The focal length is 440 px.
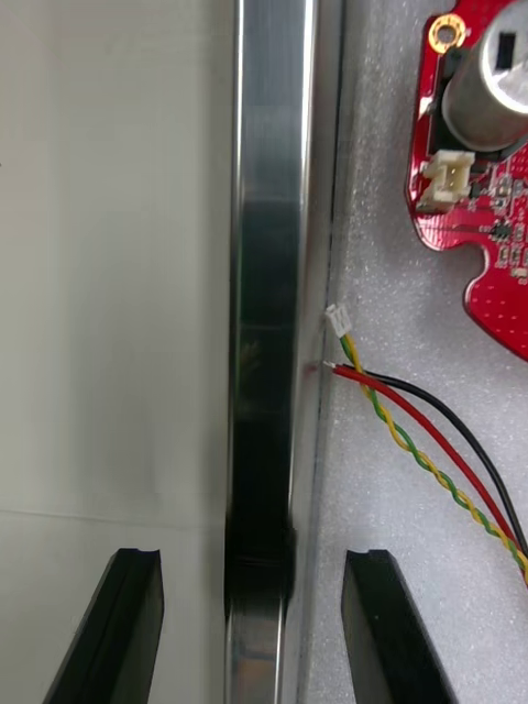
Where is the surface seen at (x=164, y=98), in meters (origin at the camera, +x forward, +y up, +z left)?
(0.088, 0.052, 0.018)

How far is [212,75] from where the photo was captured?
0.284ft

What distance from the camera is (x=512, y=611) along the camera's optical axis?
0.11 metres

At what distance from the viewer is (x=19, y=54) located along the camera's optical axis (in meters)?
0.09

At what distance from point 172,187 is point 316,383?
51 mm

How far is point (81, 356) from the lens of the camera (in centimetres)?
10.3

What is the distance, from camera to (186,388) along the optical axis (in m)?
0.10

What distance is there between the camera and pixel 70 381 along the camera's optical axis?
4.13 inches

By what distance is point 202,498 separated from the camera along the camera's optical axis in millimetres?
112

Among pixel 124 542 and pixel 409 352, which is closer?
pixel 409 352

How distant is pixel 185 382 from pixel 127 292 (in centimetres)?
2.5

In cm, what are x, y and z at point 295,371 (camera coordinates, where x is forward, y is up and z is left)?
(7.2, -0.3, -0.7)

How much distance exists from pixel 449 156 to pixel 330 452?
6.4 cm

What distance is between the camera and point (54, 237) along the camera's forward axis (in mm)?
96

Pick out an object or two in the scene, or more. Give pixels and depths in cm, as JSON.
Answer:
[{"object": "circuit board", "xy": [484, 188], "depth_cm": 7.5}]

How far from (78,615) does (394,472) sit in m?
0.10

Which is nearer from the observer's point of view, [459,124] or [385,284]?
[459,124]

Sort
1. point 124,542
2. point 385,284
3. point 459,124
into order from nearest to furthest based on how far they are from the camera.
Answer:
1. point 459,124
2. point 385,284
3. point 124,542
